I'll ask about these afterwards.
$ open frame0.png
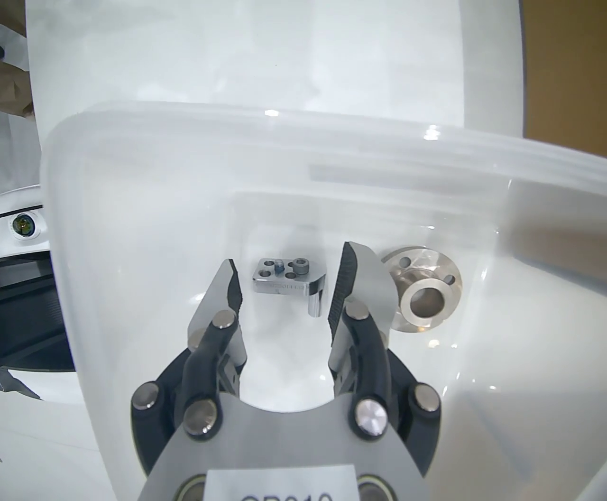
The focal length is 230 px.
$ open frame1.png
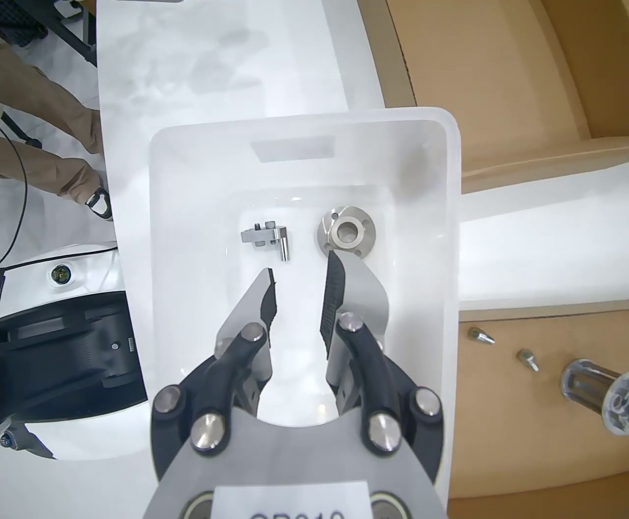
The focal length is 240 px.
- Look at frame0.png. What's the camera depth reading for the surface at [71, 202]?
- 16.2 centimeters
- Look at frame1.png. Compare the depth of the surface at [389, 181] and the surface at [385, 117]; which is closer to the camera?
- the surface at [385, 117]
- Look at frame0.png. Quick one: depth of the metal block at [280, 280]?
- 12.0 centimeters
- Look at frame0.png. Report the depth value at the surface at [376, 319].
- 8.8 centimeters
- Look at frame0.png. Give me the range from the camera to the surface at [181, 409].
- 6.2 centimeters
